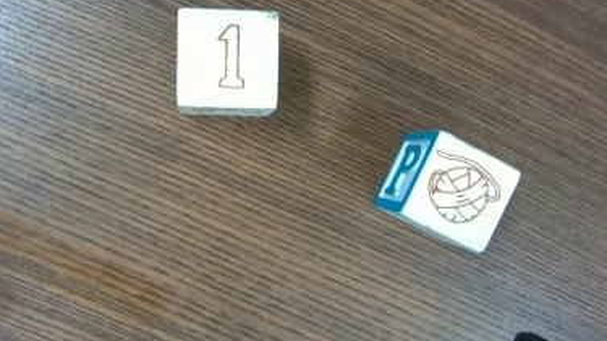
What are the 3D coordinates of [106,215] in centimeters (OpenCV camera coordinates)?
(-6.9, 1.6, 17.7)

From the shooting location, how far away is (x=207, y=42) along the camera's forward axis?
0.15 m

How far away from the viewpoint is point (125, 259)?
179 millimetres

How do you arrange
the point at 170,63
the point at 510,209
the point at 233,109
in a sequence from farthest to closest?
1. the point at 510,209
2. the point at 170,63
3. the point at 233,109

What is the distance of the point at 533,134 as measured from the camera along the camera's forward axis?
0.20 meters

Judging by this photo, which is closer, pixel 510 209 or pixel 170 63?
pixel 170 63

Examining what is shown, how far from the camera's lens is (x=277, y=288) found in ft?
0.62

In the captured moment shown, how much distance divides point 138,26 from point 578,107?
16.5 centimetres

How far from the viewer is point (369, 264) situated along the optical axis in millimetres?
195

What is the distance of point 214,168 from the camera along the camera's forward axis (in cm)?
18.4

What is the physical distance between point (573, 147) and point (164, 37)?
0.16m

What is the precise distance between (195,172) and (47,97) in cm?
5.7

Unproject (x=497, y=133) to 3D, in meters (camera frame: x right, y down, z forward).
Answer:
(0.071, -0.014, 0.202)

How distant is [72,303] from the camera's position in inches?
6.95

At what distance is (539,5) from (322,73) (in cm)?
8.6

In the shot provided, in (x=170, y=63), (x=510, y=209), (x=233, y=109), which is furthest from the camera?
(x=510, y=209)

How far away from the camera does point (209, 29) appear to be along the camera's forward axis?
15.2cm

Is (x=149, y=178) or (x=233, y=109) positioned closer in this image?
(x=233, y=109)

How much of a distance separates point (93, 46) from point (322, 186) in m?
0.09

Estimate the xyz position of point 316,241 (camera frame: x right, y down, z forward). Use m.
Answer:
(0.004, 0.026, 0.191)

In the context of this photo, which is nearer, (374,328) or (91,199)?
(91,199)

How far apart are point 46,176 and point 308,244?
95 millimetres

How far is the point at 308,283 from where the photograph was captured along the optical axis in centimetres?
19.1
